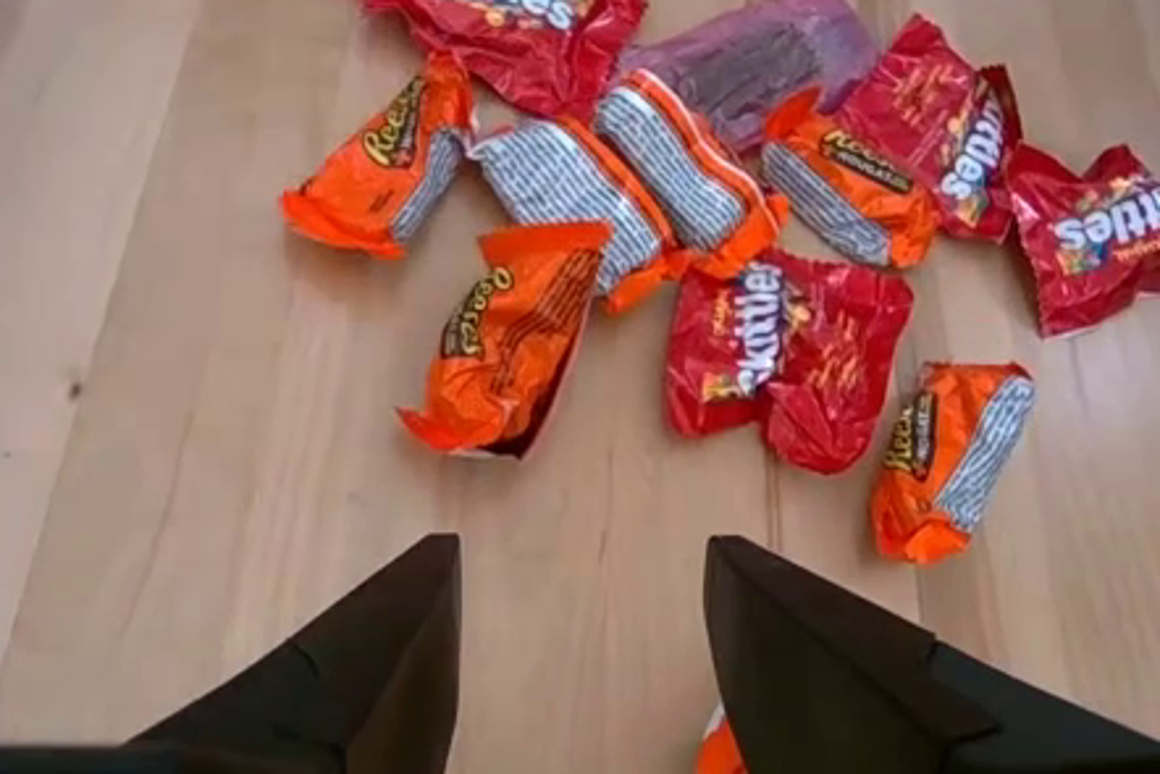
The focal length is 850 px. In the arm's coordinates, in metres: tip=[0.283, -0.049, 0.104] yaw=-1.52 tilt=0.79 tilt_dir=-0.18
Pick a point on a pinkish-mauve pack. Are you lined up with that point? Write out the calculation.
Pinkish-mauve pack: pixel (786, 45)
Going straight down, the gripper lands at: (464, 684)
Error right in the picture: about 0.112 m
Error up in the picture: about 0.226 m
Picture right, in the arm's axes = (cos(yaw), sin(yaw)) = (cos(-1.52), sin(-1.52)) = (0.051, -0.999)
Picture up, in the arm's axes = (-sin(yaw), cos(yaw)) = (0.999, 0.051)
Move = error right * picture right + error up * picture up = 0.112 * (0.051, -0.999) + 0.226 * (0.999, 0.051) = (0.231, -0.100) m
Target = tip + move = (0.283, -0.049) + (0.231, -0.100) = (0.514, -0.149) m
Distance to move = sqrt(0.231^2 + (-0.100)^2) = 0.252 m
Lined up (within 0.02 m)? 0.252 >= 0.02, so no
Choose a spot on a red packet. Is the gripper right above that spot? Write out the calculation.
Red packet: pixel (1100, 219)
Going straight down, the gripper lands at: (464, 684)
Error right in the picture: about 0.213 m
Error up in the picture: about 0.154 m
Picture right, in the arm's axes = (cos(yaw), sin(yaw)) = (cos(-1.52), sin(-1.52)) = (0.051, -0.999)
Picture up, in the arm's axes = (-sin(yaw), cos(yaw)) = (0.999, 0.051)
Move = error right * picture right + error up * picture up = 0.213 * (0.051, -0.999) + 0.154 * (0.999, 0.051) = (0.165, -0.205) m
Target = tip + move = (0.283, -0.049) + (0.165, -0.205) = (0.448, -0.254) m
Distance to move = sqrt(0.165^2 + (-0.205)^2) = 0.263 m
Lined up (within 0.02 m)? 0.263 >= 0.02, so no
